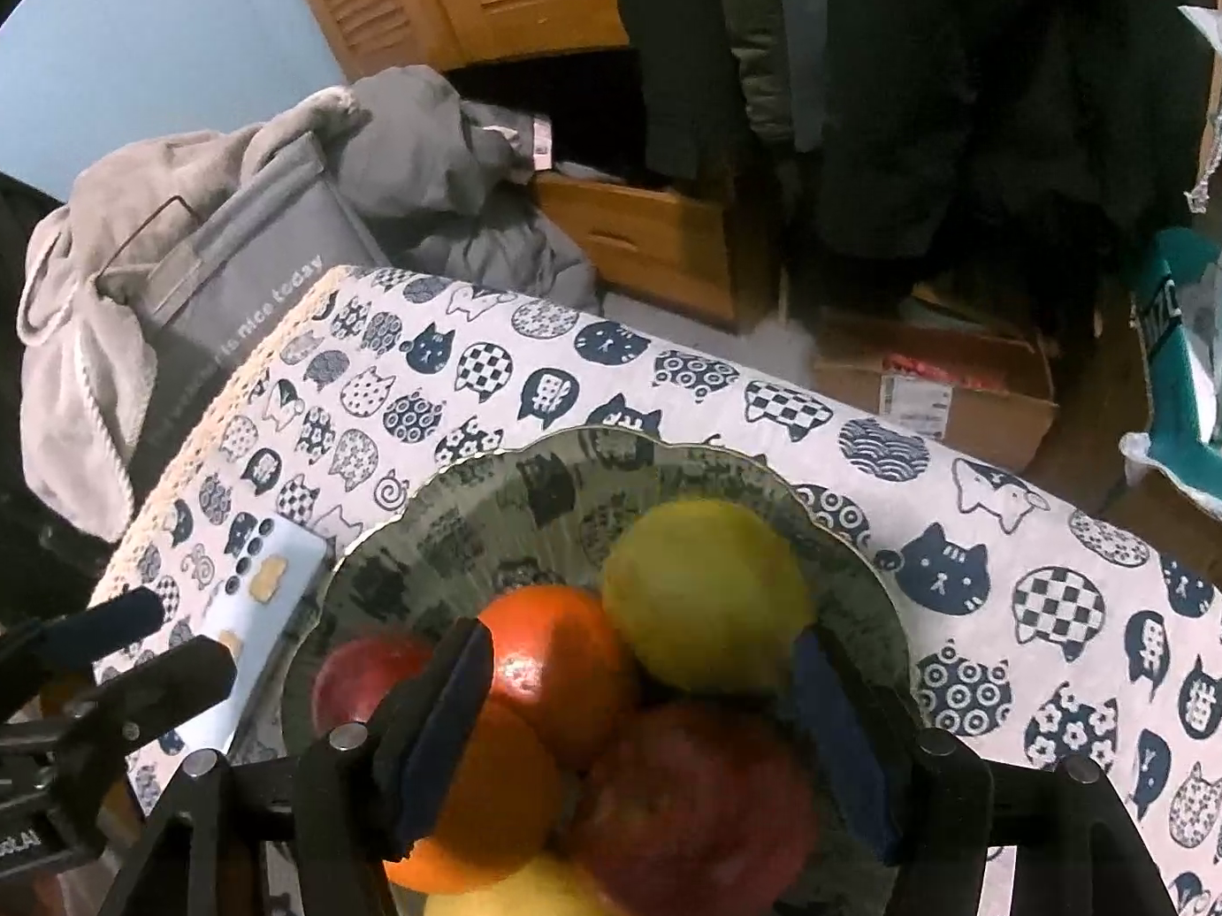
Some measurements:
Question: Look at the cardboard box at pixel (994, 417): is the yellow fruit at pixel (704, 585) to its left or its right in the photo?
A. left B. right
Answer: A.

Question: In the displayed image, does the yellow fruit at pixel (704, 585) lie down or up relative to the cardboard box at pixel (994, 417)?
A. up B. down
Answer: B.

Question: Relative to where the cardboard box at pixel (994, 417) is, is the yellow fruit at pixel (704, 585) farther from the lens or closer to it?
A. closer B. farther
Answer: A.

